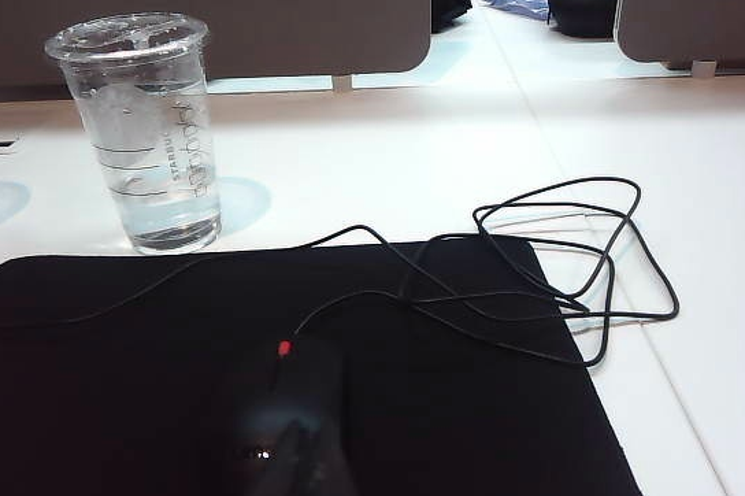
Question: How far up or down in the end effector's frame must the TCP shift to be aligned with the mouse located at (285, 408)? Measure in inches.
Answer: down by 4.9 inches

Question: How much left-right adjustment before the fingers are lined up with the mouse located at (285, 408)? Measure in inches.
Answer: left by 1.1 inches

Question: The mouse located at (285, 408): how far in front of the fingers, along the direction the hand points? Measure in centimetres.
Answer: 11.3 centimetres

